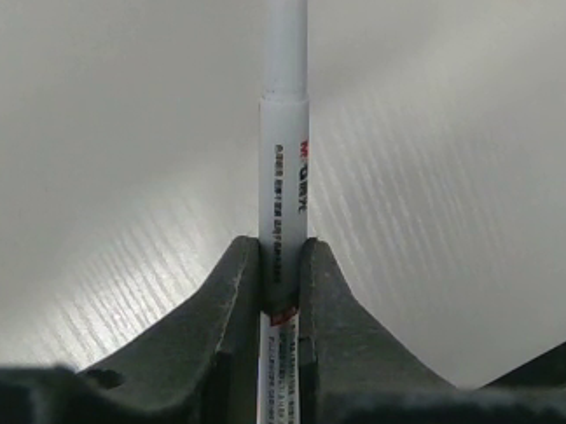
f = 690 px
- pixel x=510, y=11 z-depth: 22.6 centimetres
- depth offset pixel x=432, y=185 relative to pixel x=123, y=34: 3.5 centimetres
- pixel x=240, y=140 camera depth: 21.8 centimetres
- pixel x=217, y=231 distance from viewpoint: 22.5 centimetres
- pixel x=74, y=248 distance from viewpoint: 21.7 centimetres
- 3D distance between pixel x=217, y=231 and pixel x=510, y=11: 12.4 centimetres
- depth at pixel x=495, y=58: 22.9 centimetres
- d(pixel x=123, y=34, pixel x=432, y=185): 11.4 centimetres
